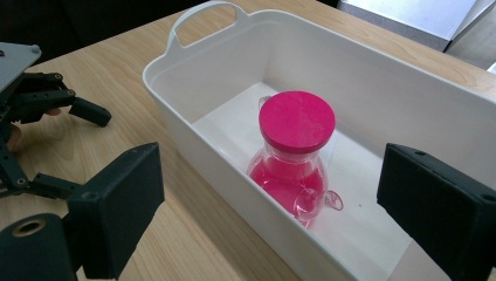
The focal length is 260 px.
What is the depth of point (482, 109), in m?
0.192
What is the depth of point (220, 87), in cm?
30.0
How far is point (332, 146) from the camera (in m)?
0.278
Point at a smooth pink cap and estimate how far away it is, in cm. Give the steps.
Pixel: (296, 118)
Opposite edges: (260, 122), (335, 122)
Size in the image = 335 - 260 = 75 px
True size ≈ 4.2 cm
Distance = focal length · true size / size in the image = 260 · 4.2 / 75 = 14.6 cm
